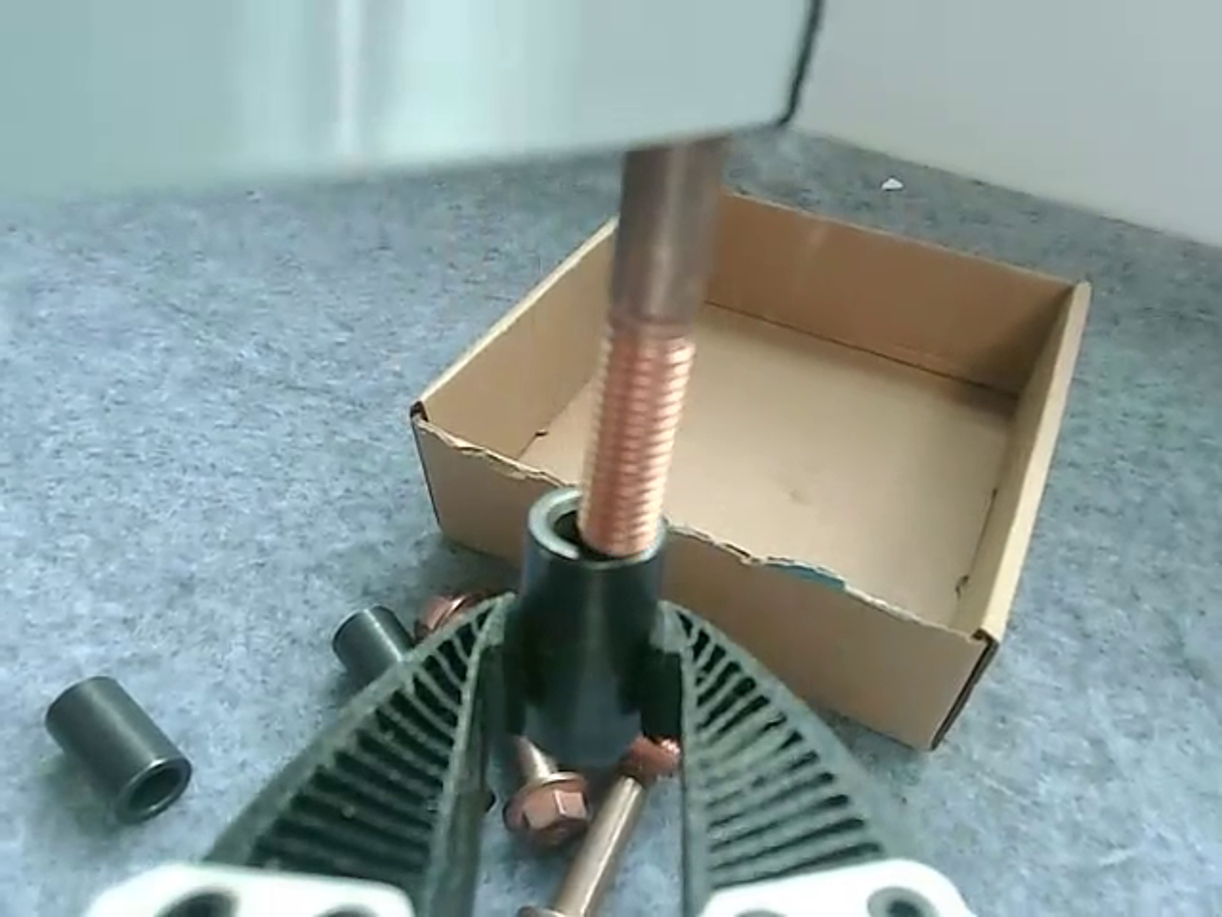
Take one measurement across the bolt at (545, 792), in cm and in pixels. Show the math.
Real size: about 1.5 cm
Endpoints: (518, 790), (585, 797)
Size in pixels = sqrt((585 - 518)^2 + (797 - 790)^2) = 67 px
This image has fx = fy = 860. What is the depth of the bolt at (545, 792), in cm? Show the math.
Distance from the camera = focal length * real size / size in pixels = 860 * 1.5 / 67 = 19.3 cm
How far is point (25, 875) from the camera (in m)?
0.194
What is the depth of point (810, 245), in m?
0.313
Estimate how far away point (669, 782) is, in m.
0.213
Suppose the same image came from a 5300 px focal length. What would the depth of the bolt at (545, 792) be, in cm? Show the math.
Distance from the camera = focal length * real size / size in pixels = 5300 * 1.5 / 67 = 118.7 cm
